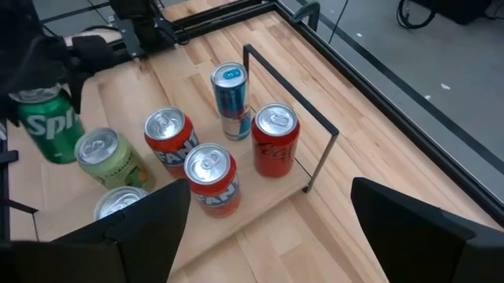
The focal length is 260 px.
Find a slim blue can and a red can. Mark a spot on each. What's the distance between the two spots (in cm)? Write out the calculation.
Slim blue can: pixel (230, 82), depth ≈ 35.7 cm
Red can: pixel (276, 123), depth ≈ 33.0 cm
Offset in the image plane ≈ 8.5 cm
Depth offset = 35.7 - 33.0 = 2.7 cm
Total distance = √(offset in the image plane² + depth offset²) = √(8.5² + 2.7²) = 8.9 cm
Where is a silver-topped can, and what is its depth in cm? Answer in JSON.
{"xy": [123, 196], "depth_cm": 28.7}
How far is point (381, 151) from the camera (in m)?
0.493
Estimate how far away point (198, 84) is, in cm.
60.4
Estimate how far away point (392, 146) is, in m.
0.498
